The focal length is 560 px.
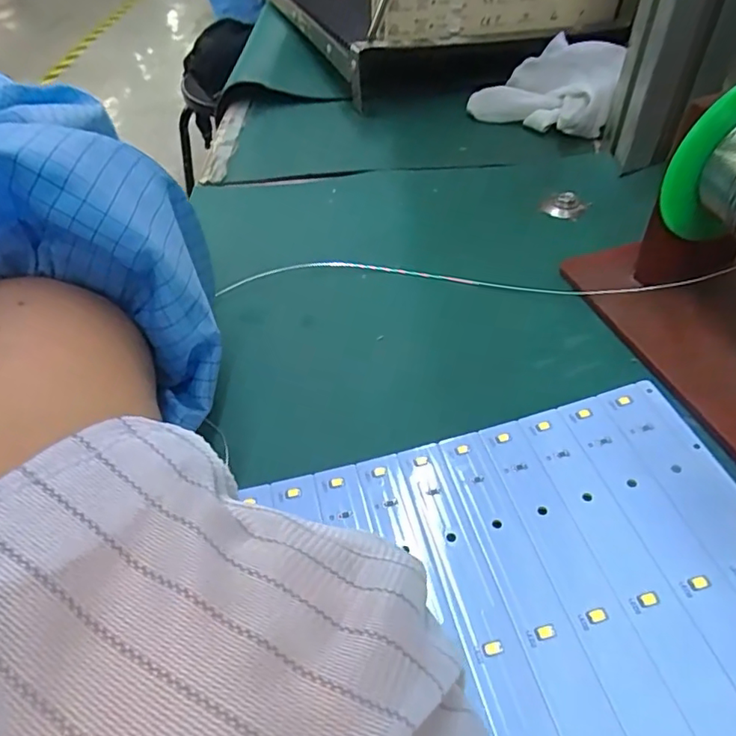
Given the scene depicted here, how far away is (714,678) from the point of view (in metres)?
0.140

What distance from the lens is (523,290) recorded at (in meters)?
0.267

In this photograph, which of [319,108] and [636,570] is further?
[319,108]

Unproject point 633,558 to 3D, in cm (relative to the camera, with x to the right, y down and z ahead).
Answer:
(7.7, 5.5, 16.2)

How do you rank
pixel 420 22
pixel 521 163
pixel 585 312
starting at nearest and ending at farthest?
1. pixel 585 312
2. pixel 521 163
3. pixel 420 22

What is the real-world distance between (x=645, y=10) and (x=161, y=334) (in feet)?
1.084

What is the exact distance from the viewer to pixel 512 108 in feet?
1.245

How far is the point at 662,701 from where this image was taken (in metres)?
0.139

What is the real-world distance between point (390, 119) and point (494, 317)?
20.9cm

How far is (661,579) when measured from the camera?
156 millimetres

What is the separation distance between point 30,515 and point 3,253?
9.0cm

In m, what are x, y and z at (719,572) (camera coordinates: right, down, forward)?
(0.099, 0.057, 0.155)

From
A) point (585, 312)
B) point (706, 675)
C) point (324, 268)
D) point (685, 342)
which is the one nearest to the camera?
point (706, 675)

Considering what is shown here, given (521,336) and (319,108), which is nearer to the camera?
(521,336)

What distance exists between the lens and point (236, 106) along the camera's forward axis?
42.7 cm

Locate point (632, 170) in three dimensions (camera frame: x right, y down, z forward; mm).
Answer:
(157, -117, 329)

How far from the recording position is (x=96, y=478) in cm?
9.9

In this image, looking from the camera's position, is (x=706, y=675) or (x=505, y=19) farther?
(x=505, y=19)

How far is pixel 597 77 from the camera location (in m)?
0.346

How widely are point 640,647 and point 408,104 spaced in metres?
0.380

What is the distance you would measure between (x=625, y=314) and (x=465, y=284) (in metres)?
0.074

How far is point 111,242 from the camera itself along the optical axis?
0.144m

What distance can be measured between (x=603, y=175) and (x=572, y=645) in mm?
274
